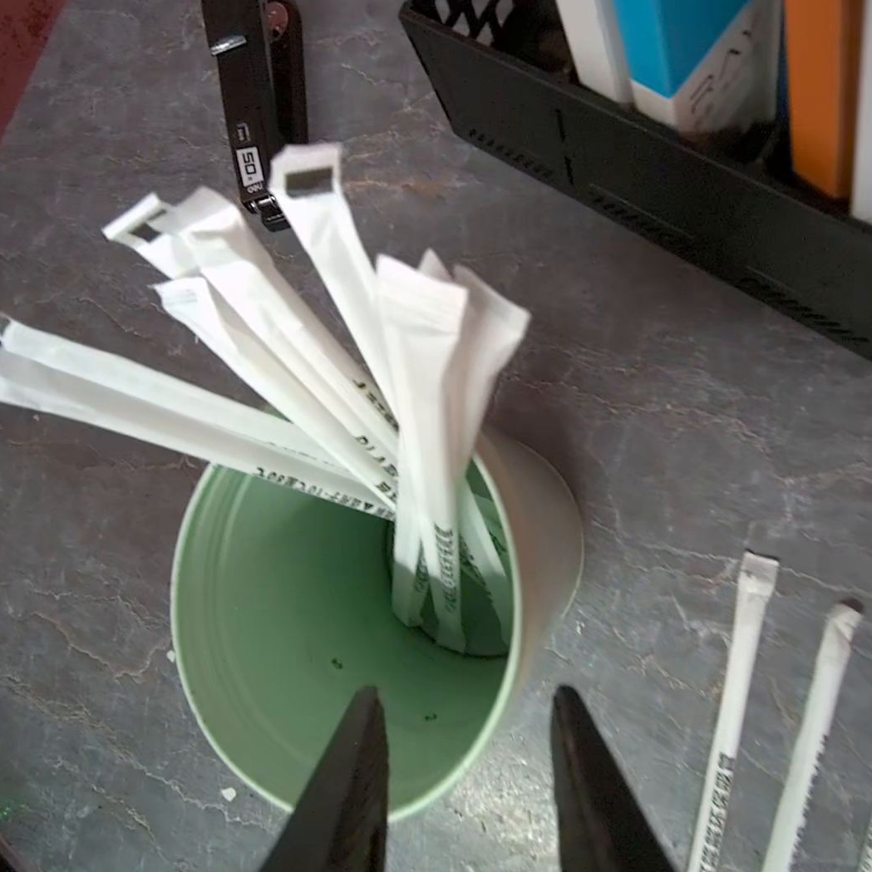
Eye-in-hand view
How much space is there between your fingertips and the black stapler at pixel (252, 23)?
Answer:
roughly 14.5 inches
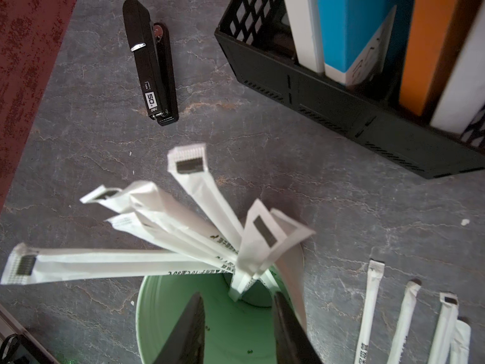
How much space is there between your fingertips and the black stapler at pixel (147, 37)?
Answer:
roughly 12.8 inches
